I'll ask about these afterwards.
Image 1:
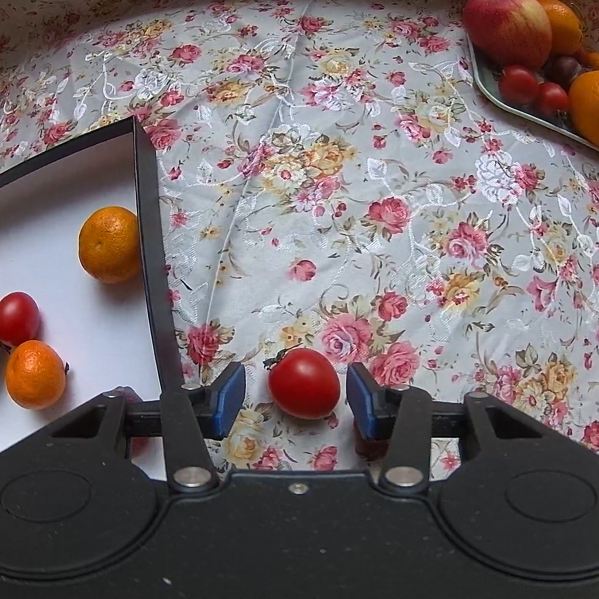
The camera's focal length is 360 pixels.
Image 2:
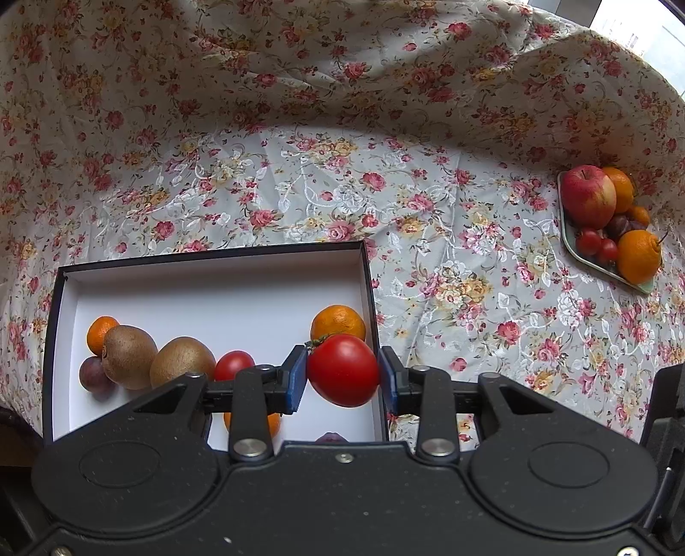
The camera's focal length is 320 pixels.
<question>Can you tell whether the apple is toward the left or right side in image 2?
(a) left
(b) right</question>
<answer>(b)</answer>
